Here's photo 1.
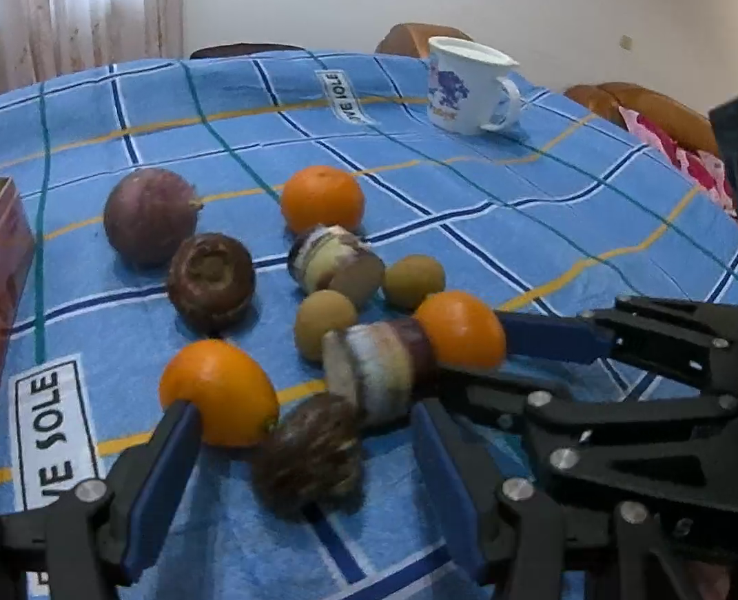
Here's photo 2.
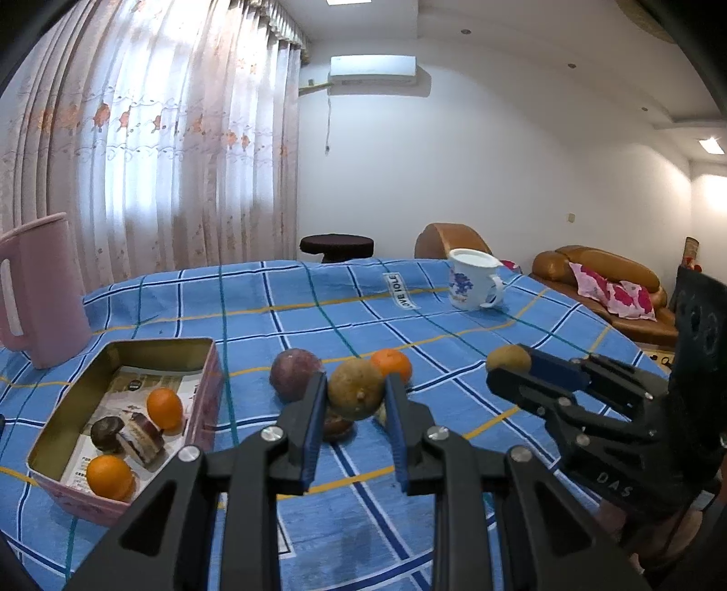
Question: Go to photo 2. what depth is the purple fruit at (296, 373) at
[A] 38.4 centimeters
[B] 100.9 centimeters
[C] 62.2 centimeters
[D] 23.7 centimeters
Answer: D

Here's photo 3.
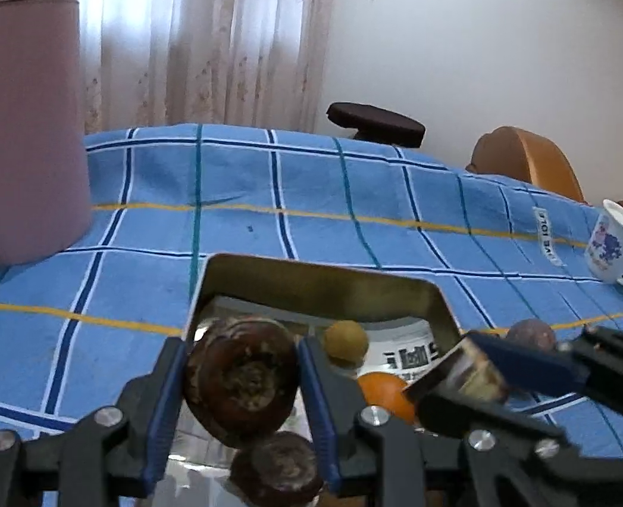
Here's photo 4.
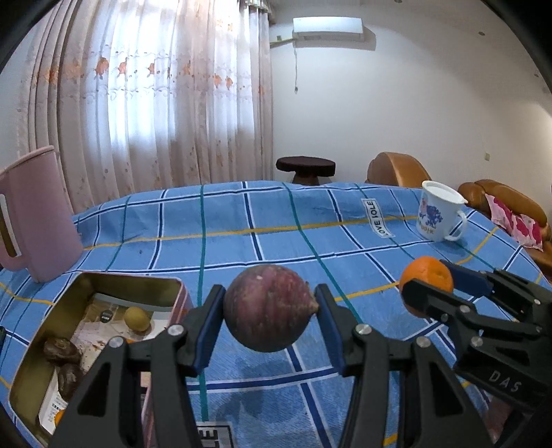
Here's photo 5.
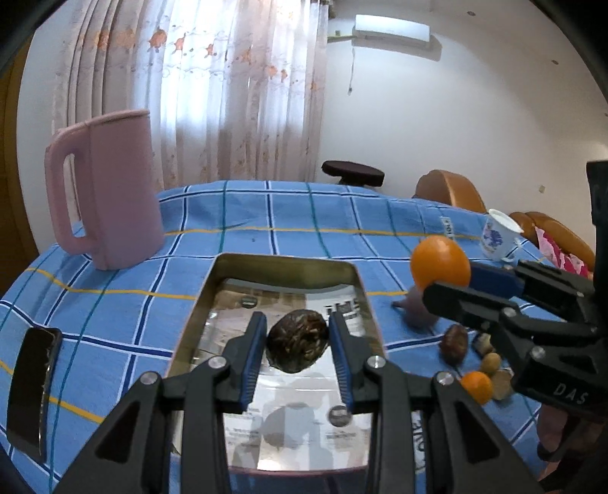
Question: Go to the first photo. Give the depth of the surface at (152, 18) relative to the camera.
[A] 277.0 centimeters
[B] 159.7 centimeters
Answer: B

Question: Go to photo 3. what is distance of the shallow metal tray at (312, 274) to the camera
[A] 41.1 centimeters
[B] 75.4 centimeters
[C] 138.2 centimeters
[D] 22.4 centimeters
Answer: D

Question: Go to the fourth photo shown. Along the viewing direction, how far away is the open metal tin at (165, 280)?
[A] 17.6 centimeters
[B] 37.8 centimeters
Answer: A

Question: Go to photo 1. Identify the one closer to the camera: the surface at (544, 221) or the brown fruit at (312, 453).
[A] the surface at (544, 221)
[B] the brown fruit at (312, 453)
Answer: B

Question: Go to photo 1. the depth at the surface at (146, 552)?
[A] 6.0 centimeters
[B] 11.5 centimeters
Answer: A

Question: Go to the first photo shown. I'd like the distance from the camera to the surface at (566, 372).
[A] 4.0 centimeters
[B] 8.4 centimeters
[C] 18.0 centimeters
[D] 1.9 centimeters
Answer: C

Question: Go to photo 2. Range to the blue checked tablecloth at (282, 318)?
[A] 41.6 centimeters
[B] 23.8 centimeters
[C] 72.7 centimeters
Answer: A

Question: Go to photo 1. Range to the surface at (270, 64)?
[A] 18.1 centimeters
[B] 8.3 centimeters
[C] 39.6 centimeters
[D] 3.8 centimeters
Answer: C

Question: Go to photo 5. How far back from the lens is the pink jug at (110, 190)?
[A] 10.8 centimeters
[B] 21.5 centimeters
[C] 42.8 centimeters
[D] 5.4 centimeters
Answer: B

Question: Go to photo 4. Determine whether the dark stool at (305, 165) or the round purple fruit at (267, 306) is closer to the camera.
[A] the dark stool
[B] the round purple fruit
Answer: B

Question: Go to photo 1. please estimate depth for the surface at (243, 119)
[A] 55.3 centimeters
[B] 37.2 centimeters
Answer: B

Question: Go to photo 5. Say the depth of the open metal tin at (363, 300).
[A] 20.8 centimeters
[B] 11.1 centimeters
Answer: A

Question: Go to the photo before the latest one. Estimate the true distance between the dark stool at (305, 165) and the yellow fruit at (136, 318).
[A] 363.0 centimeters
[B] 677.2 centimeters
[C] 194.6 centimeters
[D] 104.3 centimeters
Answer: C

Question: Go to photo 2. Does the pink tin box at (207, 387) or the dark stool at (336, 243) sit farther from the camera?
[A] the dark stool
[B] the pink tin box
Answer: A

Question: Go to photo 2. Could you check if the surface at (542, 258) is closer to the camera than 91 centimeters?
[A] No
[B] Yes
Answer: A

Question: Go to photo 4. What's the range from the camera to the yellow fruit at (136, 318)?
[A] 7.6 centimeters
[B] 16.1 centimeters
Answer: B

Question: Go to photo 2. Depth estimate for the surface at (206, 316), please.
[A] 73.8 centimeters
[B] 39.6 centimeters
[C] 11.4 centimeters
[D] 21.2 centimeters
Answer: B

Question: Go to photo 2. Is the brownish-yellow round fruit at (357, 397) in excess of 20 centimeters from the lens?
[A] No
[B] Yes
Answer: A

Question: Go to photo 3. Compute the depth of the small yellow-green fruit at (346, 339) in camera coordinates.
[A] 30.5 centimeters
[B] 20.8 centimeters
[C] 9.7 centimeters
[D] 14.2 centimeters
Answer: B

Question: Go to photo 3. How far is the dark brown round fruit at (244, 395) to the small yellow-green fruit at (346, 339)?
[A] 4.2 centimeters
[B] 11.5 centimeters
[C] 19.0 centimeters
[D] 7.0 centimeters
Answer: B

